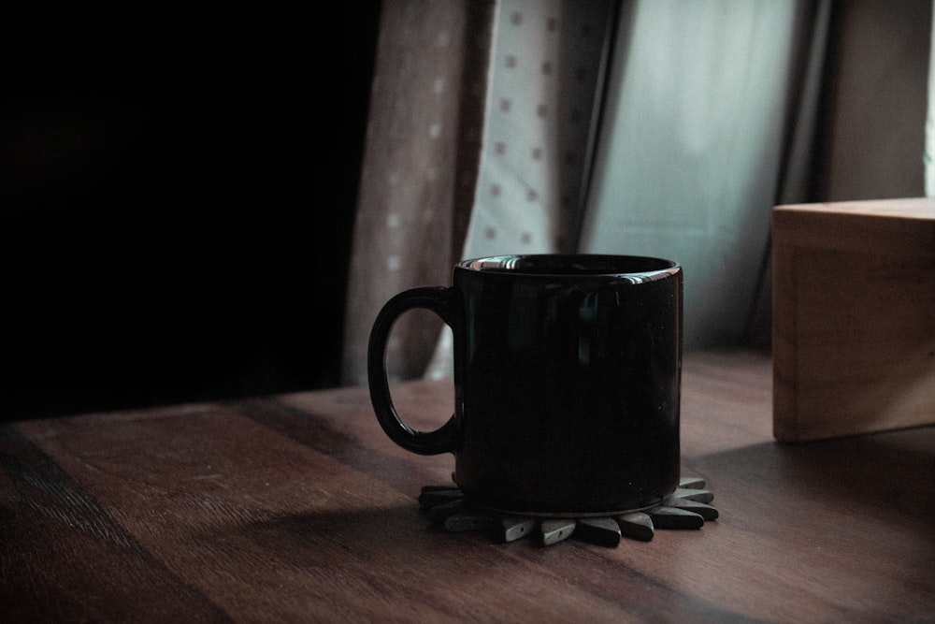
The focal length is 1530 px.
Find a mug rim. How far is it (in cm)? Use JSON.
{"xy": [571, 259], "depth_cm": 59.1}
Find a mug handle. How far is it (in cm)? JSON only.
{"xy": [381, 382], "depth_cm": 56.9}
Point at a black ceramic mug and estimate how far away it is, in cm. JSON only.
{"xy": [553, 381], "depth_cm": 54.2}
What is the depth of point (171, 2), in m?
0.764
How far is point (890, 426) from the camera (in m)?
0.704
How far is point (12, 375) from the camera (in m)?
0.766
